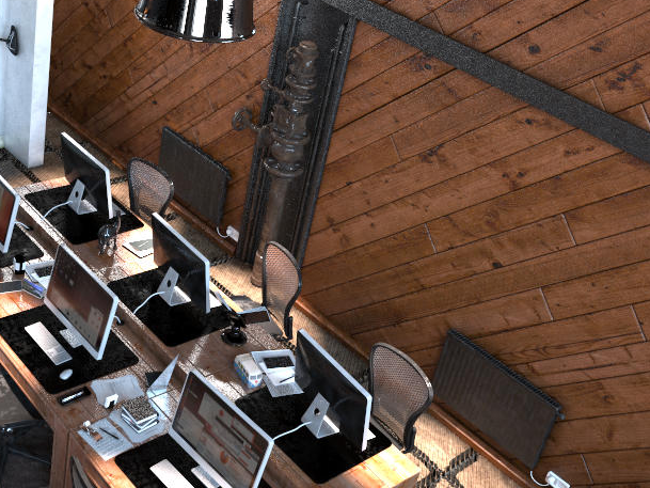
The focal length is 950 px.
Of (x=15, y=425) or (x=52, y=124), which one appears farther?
(x=52, y=124)

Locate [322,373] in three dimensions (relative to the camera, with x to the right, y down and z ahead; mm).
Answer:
(-17, 807, 6001)

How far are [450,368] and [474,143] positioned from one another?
1784 mm

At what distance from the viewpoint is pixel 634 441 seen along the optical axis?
6.55m

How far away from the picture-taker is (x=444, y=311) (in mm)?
7441

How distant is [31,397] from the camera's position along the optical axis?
19.9ft

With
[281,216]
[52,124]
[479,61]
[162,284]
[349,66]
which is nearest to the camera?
[479,61]

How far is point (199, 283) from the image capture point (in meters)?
6.73

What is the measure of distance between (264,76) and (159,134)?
178cm

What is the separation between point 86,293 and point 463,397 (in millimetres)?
3012

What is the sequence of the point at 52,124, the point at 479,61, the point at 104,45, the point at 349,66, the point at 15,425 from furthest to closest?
the point at 52,124 > the point at 104,45 > the point at 349,66 > the point at 479,61 > the point at 15,425

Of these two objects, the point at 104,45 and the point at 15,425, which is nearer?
the point at 15,425

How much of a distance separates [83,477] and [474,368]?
3.28 metres

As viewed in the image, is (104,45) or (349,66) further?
(104,45)

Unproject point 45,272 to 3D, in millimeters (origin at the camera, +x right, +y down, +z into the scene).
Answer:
(-2085, 216, 6973)

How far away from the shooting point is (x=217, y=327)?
6882 millimetres

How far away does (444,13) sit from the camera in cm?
670

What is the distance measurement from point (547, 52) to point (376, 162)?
1777mm

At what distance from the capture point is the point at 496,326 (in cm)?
711

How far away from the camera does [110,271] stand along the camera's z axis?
7191 millimetres

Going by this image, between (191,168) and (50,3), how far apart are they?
208cm

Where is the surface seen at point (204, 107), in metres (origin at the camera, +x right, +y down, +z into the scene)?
(-1.15, -1.30, 8.89)

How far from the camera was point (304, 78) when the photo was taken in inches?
302
